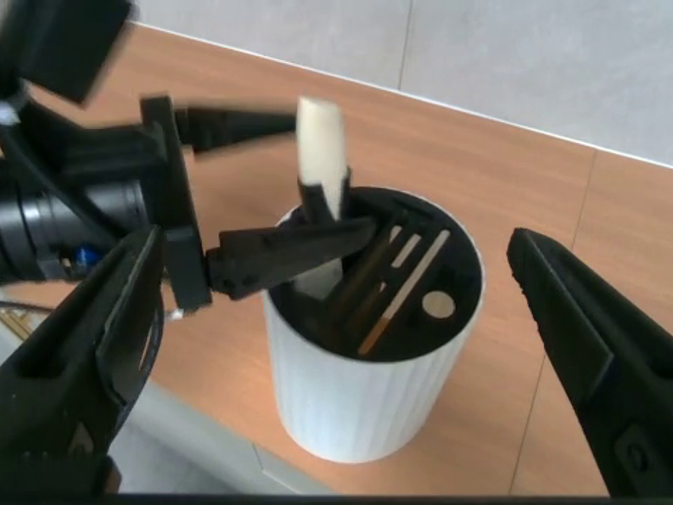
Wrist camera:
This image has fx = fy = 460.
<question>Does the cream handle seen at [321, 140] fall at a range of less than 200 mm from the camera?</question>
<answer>No.</answer>
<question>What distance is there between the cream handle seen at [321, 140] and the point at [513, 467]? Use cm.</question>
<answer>31.0 cm.</answer>
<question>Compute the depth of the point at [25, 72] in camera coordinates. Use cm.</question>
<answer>18.7 cm.</answer>
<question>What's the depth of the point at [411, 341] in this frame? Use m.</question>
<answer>0.304 m.</answer>
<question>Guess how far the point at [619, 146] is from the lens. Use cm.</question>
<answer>63.4 cm.</answer>
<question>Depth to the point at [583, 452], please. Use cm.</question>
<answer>39.5 cm.</answer>
